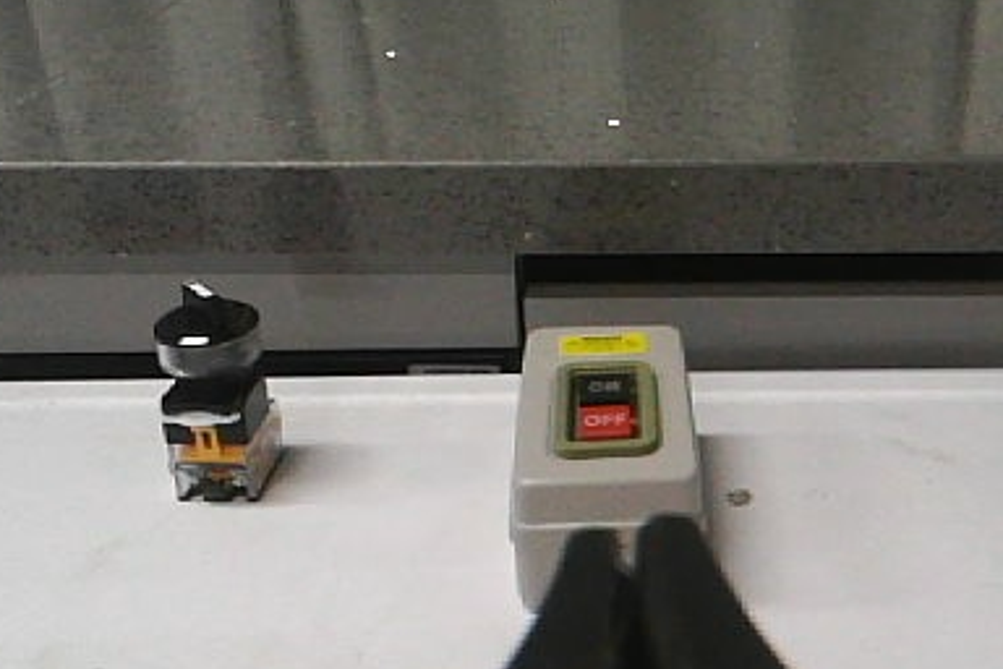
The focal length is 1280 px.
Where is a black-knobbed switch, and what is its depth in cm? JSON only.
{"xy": [220, 398], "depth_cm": 43.5}
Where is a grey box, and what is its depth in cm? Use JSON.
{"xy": [604, 463], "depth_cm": 38.7}
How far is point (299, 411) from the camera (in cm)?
50.9
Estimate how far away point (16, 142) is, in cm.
51.7
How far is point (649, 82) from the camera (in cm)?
59.9
